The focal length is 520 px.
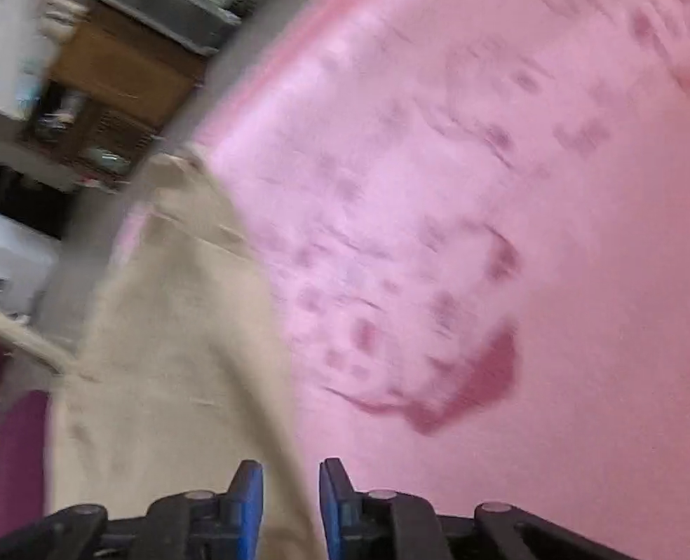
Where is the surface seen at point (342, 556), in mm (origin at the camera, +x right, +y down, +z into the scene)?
(0, 51, 87)

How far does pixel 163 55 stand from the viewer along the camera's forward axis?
196.3 cm

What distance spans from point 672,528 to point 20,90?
9.565 feet

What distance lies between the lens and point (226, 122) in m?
0.443

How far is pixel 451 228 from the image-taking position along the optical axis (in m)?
0.216

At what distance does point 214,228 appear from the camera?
1.039ft

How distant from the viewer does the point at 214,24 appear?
196.8 centimetres

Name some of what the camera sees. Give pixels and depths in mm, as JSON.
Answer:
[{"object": "blanket", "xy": [526, 179], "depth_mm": 197}]

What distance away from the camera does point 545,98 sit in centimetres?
20.5

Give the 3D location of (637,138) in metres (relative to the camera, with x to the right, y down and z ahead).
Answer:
(0.108, -0.055, 0.166)

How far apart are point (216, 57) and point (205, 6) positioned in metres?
0.251

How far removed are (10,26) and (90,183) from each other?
94.4 cm

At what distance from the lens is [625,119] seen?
0.173 metres

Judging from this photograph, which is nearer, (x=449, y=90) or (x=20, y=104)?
(x=449, y=90)

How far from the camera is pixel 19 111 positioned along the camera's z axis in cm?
228.7

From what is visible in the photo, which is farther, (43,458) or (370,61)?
(43,458)

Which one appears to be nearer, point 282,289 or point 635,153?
point 635,153

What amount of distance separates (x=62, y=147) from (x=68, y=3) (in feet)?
2.368
